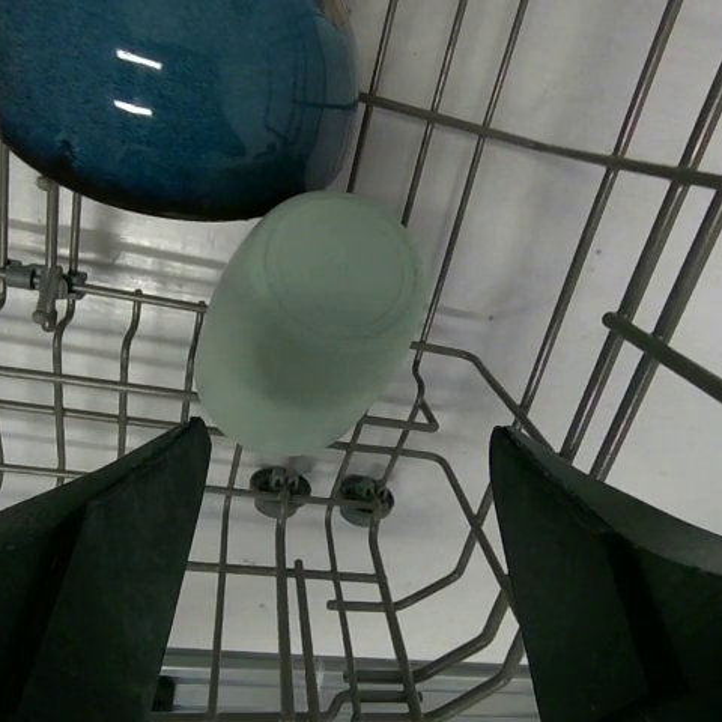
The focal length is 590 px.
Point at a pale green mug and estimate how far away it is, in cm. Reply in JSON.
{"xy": [310, 324], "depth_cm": 16.3}
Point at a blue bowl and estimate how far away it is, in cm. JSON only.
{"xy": [184, 109], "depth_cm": 15.5}
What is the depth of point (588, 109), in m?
0.303
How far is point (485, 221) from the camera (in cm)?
32.0
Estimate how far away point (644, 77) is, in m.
0.208
